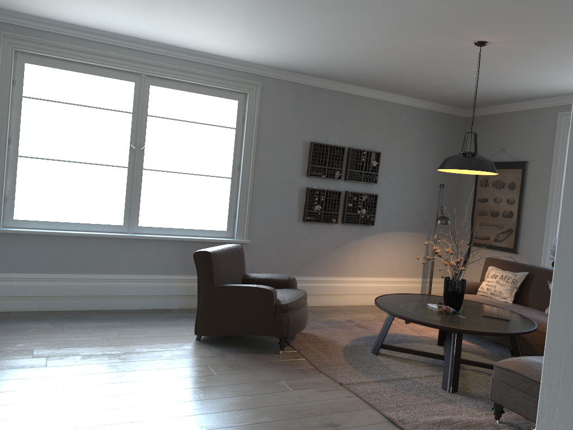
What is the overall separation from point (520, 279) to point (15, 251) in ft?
16.5

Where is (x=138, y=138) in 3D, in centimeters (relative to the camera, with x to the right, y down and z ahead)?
(-152, -75, 511)

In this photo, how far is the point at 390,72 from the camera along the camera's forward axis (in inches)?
209

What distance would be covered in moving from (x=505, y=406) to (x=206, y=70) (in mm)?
4182

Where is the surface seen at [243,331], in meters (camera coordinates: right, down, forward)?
(-0.36, 1.00, 4.17)

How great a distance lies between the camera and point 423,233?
22.4 feet

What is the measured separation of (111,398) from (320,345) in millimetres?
1997

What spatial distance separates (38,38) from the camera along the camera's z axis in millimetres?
4594

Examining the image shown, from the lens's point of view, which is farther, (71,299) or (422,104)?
(422,104)

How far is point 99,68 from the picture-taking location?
493 cm

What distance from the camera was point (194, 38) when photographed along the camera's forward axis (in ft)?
15.6

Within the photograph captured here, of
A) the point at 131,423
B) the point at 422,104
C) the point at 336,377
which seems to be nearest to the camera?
the point at 131,423

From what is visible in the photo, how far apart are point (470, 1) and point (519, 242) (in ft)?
12.0

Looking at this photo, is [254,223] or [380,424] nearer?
[380,424]

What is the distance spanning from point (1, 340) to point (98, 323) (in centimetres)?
85

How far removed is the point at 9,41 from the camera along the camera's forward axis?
4.52m

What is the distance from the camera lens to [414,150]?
21.8ft

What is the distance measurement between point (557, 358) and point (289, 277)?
3600 mm

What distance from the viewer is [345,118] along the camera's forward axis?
6140 mm

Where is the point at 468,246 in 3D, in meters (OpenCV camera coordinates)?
(2.50, 0.47, 6.81)

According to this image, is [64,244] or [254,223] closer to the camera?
[64,244]

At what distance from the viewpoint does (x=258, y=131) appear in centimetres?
565

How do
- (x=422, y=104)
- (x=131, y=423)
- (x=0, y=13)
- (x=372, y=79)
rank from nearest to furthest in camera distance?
1. (x=131, y=423)
2. (x=0, y=13)
3. (x=372, y=79)
4. (x=422, y=104)
